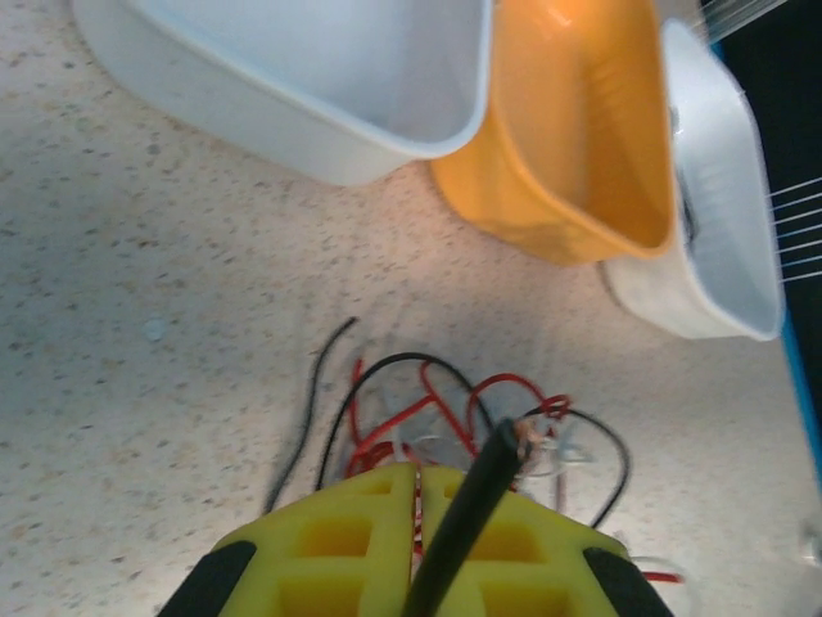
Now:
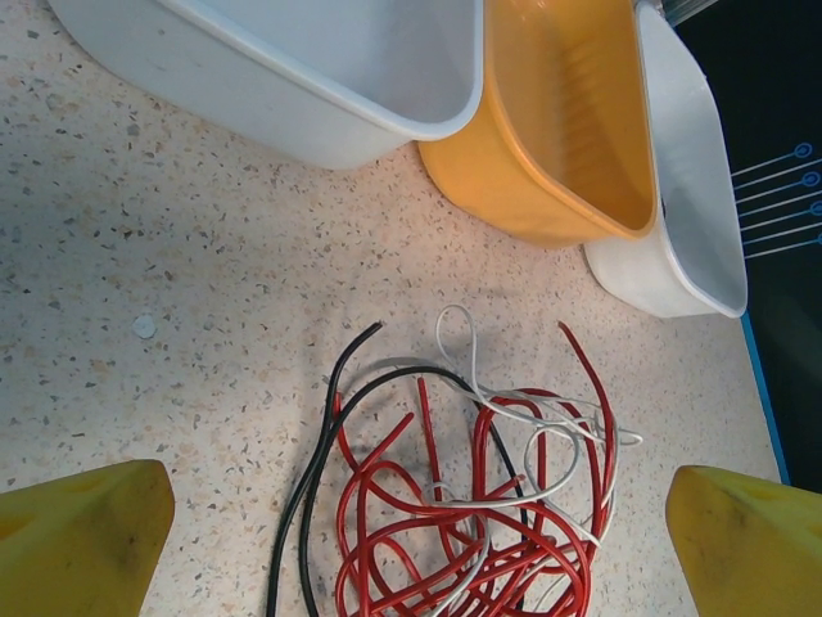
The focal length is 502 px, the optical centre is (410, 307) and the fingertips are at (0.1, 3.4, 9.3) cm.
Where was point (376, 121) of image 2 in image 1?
[378, 143]
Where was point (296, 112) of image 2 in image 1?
[302, 135]
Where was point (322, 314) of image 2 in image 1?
[325, 324]
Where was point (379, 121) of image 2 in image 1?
[380, 143]
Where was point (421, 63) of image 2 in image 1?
[432, 86]
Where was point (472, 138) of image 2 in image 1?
[477, 156]
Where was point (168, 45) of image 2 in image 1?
[182, 75]
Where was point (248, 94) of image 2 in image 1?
[255, 116]
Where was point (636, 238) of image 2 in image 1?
[650, 256]
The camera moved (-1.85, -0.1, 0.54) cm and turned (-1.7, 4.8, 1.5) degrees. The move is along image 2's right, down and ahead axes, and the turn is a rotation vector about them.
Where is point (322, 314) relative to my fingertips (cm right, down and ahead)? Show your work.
Match in image 1: (325, 324)
Lens distortion: small
With the camera's turn undone = (325, 324) rotated by (1.7, -4.8, -1.5) degrees = (281, 312)
Shift in x = 281 - 322 = -41 px
Pixels from centre = 281 - 410 = -129 px
Depth = (focal length · move right - pixels from centre · move ahead) / shift = (502 · (-1.85) - (-129) · 0.54) / (-41) = (-928.7 - (-69.66)) / (-41) = -859.04 / (-41) = 21.0 cm
Right of the camera = (x - centre x) · depth / focal length = (322 - 410) · 21.0 / 502 = -3.7 cm
Down from the camera = (y - centre y) · depth / focal length = (314 - 307) · 21.0 / 502 = 0.3 cm
From the fingertips = (right, down, depth) - fingertips = (-3.7, 0.3, 21.0) - (0.1, 3.4, 9.3) = (-3.8, -3.1, 11.7) cm
Between the fingers? no
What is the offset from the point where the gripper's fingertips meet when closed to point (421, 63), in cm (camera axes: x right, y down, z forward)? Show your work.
Match in image 1: (432, 86)
Lens distortion: small
With the camera's turn undone = (432, 86) rotated by (1.7, -4.8, -1.5) degrees = (384, 68)
Shift in x = 384 - 421 = -37 px
Pixels from centre = 384 - 410 = -26 px
Depth = (focal length · move right - pixels from centre · move ahead) / shift = (502 · (-1.85) - (-26) · 0.54) / (-37) = (-928.7 - (-14.04)) / (-37) = -914.66 / (-37) = 24.7 cm
Right of the camera = (x - centre x) · depth / focal length = (421 - 410) · 24.7 / 502 = 0.5 cm
Down from the camera = (y - centre y) · depth / focal length = (63 - 307) · 24.7 / 502 = -12.0 cm
From the fingertips = (right, down, depth) - fingertips = (0.5, -12.0, 24.7) - (0.1, 3.4, 9.3) = (0.4, -15.4, 15.4) cm
Between the fingers? no
